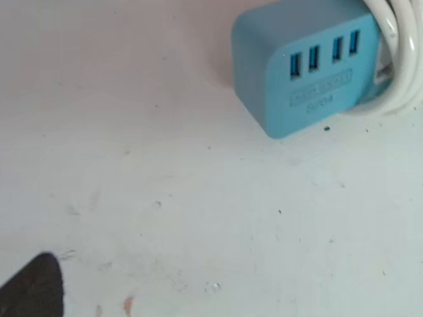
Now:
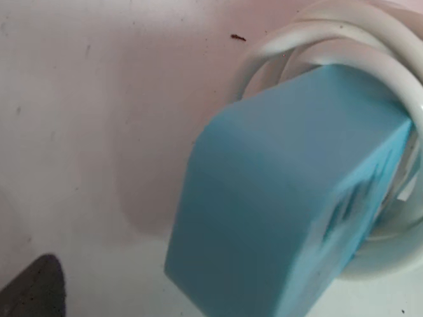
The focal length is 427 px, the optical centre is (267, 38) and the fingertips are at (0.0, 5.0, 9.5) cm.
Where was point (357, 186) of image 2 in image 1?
[314, 48]
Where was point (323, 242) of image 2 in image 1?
[292, 77]
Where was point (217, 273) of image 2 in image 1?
[246, 92]
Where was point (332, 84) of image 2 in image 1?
out of view
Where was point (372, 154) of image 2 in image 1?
[326, 30]
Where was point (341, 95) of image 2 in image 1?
out of view
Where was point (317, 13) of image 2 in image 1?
out of view
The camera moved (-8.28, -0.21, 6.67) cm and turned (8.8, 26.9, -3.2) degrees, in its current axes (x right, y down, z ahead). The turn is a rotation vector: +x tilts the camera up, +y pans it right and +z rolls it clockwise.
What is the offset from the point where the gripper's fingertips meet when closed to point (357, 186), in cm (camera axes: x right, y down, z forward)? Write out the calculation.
In image 1: (314, 48)
Lens distortion: small
Corrected for the turn = (314, 48) rotated by (-8.8, -26.9, 3.2) degrees = (102, 115)
Parallax in x = 102 - 357 = -255 px
Pixels from centre = 102 - 267 = -165 px
Depth = (focal length * move right - pixels from centre * move ahead) / parallax = (427 * (-8.28) - (-165) * 6.67) / (-255) = (-3535.56 - (-1100.55)) / (-255) = -2435.01 / (-255) = 9.5 cm
Right of the camera ≈ 2.0 cm
Down from the camera ≈ 3.1 cm
Offset = (right, down, depth) - fingertips = (2.0, 3.1, 9.5) - (0.0, 5.0, 9.5) = (2.0, -1.9, 0.0) cm
Between the fingers? maybe
